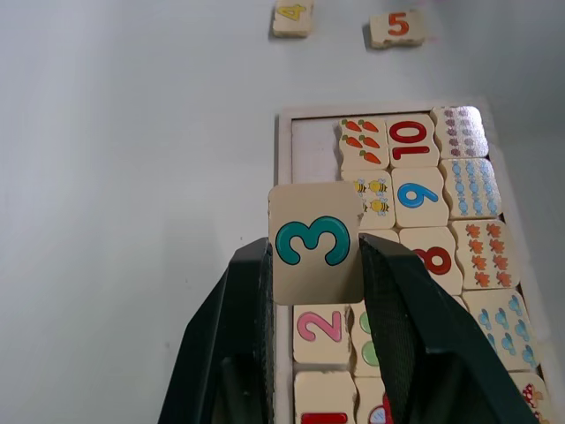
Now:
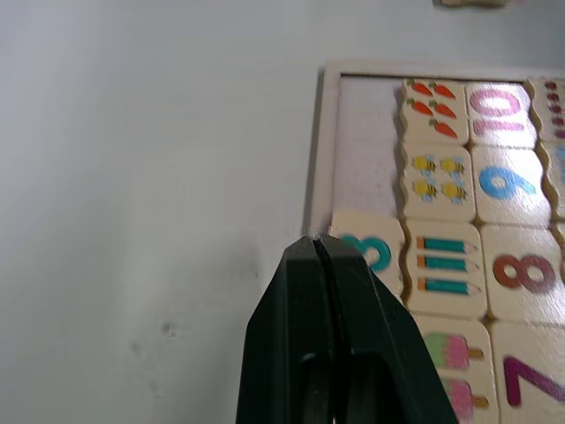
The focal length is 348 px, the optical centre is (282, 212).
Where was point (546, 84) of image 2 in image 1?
[446, 112]
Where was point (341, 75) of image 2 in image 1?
[292, 120]
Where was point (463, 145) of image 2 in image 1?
[385, 169]
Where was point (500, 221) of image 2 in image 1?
[412, 225]
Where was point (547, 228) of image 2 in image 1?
[446, 225]
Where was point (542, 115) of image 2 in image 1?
[442, 138]
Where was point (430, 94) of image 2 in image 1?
[359, 130]
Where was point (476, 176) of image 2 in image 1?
[395, 192]
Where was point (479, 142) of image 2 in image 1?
[397, 165]
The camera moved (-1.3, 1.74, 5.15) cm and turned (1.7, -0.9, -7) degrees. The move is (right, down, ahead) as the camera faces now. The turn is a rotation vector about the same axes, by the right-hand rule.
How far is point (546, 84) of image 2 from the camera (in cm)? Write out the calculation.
Same point in image 1: (446, 112)
Lens distortion: small
With the camera's turn undone = (446, 112) rotated by (-1.7, 0.9, 7) degrees = (462, 143)
Disparity in x = 462 - 546 = -84 px
Pixels from centre = 462 - 282 = 180 px
Depth = (focal length * move right - pixels from centre * move ahead) / disparity = (348 * (-1.3) - 180 * 5.15) / (-84) = (-452.4 - 927) / (-84) = -1379.4 / (-84) = 16.4 cm
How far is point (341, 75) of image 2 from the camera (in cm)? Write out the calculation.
Same point in image 1: (292, 120)
Lens distortion: small
With the camera's turn undone = (292, 120) rotated by (-1.7, 0.9, 7) degrees = (308, 133)
Disparity in y = 133 - 75 = 58 px
Pixels from centre = 133 - 212 = -79 px
Depth = (focal length * move down - pixels from centre * move ahead) / disparity = (348 * 1.74 - (-79) * 5.15) / 58 = (605.52 - (-406.85)) / 58 = 1012.37 / 58 = 17.5 cm
